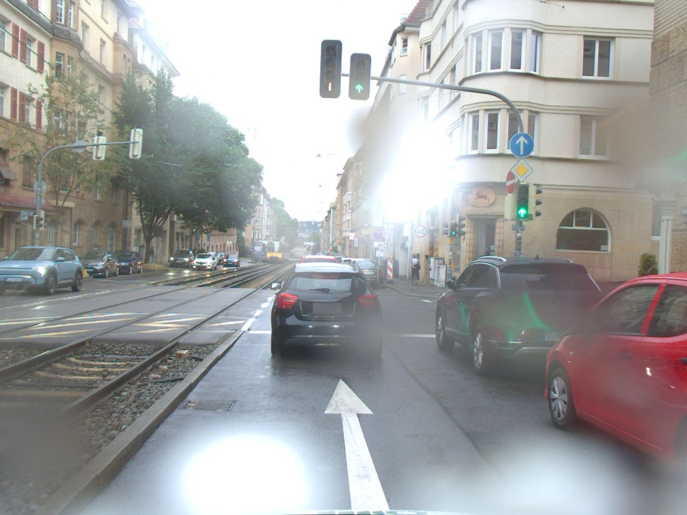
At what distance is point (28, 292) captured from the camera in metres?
23.8

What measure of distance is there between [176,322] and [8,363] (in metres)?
4.69

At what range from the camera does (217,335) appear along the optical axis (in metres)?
12.8

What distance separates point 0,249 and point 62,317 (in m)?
23.7

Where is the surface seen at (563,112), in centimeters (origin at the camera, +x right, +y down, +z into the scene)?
(932, -585, 2940)

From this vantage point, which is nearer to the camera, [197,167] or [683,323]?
[683,323]

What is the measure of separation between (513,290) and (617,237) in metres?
22.7

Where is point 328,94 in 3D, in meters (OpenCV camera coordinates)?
(-0.37, -3.75, 16.70)

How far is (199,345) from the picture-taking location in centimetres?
1163

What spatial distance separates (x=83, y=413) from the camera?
6911 mm

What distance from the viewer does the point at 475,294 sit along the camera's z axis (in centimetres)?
899

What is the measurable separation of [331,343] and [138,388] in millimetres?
3049

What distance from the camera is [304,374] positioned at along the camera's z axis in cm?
911

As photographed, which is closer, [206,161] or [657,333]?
[657,333]

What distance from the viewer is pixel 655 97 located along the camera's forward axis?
14307mm

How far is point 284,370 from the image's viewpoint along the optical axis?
32.5 ft

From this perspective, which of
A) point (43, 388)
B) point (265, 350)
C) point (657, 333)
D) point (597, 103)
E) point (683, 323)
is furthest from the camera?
point (597, 103)

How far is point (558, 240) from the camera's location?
34.3m

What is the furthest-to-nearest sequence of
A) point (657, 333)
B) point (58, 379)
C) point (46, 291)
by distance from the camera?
1. point (46, 291)
2. point (58, 379)
3. point (657, 333)

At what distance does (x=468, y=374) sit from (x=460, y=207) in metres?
23.5

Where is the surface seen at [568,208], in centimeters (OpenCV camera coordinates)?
(953, -197, 2945)

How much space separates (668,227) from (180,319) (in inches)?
402

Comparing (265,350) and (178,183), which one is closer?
(265,350)
